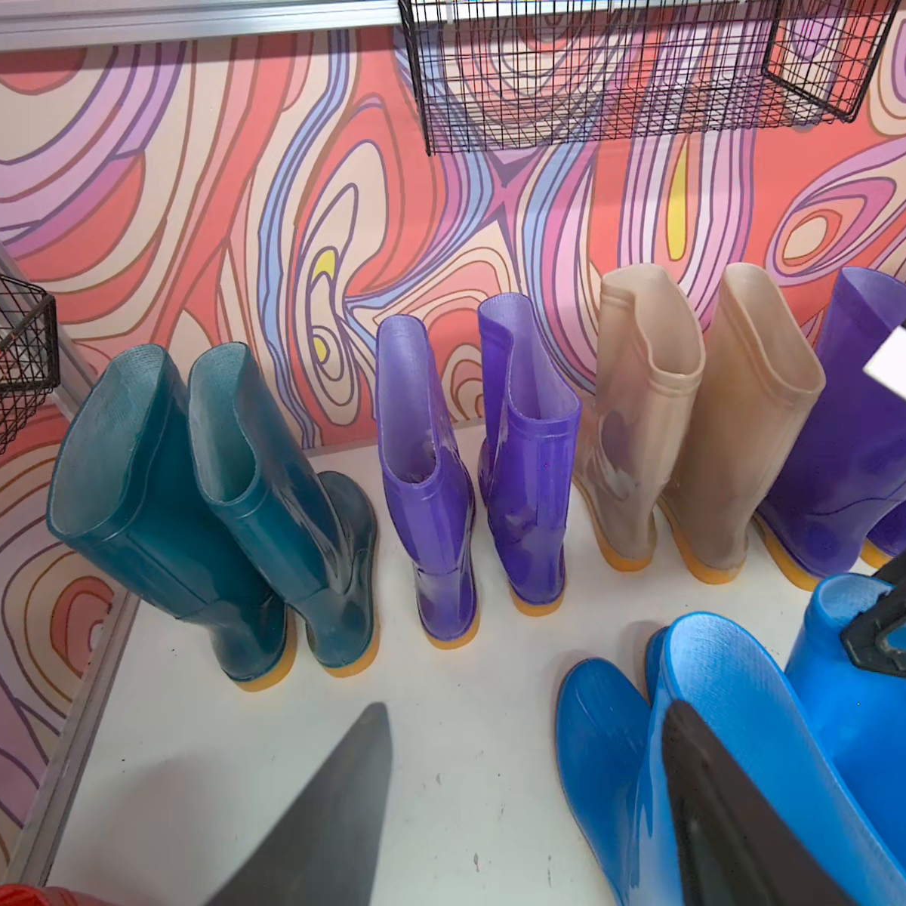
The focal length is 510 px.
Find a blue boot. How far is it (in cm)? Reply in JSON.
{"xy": [299, 517], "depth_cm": 36.3}
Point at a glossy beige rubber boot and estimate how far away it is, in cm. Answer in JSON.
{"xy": [762, 385], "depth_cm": 36.2}
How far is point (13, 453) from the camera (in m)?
0.505
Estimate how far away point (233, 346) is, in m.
0.389
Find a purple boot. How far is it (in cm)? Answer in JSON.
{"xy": [531, 404], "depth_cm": 33.9}
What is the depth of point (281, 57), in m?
0.462
